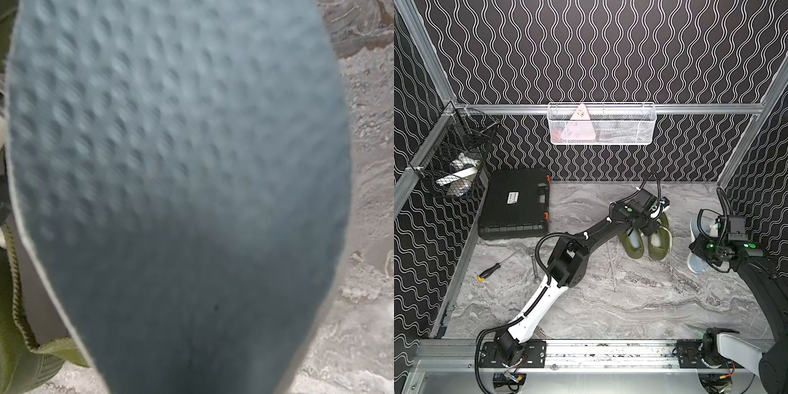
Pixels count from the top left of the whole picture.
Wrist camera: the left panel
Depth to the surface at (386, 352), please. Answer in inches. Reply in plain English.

The range from the camera to the surface at (386, 352) is 7.6 in.

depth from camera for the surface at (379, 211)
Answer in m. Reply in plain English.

The distance from the camera to the surface at (379, 211) is 0.203 m.

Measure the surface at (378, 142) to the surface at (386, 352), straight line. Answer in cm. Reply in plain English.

Taking depth into account, the surface at (378, 142) and the surface at (386, 352) are 10.5 cm apart.

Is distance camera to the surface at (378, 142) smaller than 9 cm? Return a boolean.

false

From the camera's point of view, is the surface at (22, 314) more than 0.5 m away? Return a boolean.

false

